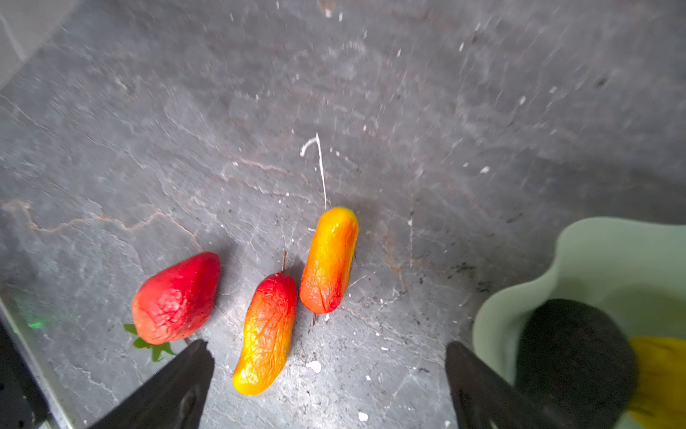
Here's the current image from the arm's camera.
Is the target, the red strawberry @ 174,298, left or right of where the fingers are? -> Left.
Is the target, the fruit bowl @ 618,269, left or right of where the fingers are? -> Right.
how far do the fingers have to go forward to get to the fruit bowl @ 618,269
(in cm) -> 5.8 centimetres.
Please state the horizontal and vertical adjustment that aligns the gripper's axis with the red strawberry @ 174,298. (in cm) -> Left by 12.4 centimetres / down by 4.8 centimetres.
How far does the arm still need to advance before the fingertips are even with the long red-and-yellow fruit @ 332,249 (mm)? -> 88 millimetres.
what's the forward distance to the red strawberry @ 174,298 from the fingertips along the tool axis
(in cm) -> 7.4 centimetres.
